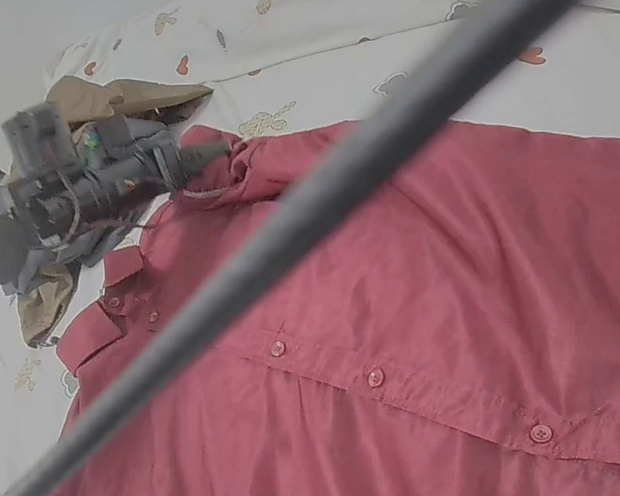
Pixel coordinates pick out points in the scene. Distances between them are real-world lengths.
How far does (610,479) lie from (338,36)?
617 millimetres

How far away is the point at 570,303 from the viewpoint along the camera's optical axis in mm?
219

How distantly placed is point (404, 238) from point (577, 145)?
0.153 m

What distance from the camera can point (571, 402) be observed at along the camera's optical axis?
18.6cm

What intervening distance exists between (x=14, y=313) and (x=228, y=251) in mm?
597

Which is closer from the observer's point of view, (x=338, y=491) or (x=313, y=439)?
(x=338, y=491)

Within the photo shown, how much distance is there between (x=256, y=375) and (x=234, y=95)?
0.506 meters

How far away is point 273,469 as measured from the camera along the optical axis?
0.258 meters

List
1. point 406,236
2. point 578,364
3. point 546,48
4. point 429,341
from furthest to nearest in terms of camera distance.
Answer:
point 546,48
point 406,236
point 429,341
point 578,364

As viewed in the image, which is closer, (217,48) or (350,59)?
(350,59)

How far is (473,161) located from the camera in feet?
1.080

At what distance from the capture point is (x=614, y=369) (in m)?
0.184

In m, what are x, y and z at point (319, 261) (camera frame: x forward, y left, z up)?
(0.351, -0.007, -0.011)

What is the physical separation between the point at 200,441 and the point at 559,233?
31.1cm

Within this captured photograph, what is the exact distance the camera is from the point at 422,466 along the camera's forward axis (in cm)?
20.9

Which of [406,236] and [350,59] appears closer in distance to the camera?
[406,236]

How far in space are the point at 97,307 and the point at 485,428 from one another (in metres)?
0.412

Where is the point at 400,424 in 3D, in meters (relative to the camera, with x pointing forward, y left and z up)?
(0.231, -0.055, -0.105)

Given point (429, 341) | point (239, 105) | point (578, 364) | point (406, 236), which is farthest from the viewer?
point (239, 105)

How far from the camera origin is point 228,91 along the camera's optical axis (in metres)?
0.707

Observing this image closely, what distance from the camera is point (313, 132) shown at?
42.9 cm

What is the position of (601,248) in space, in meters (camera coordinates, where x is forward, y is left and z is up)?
(0.229, -0.180, 0.011)

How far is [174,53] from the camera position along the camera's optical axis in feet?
2.976
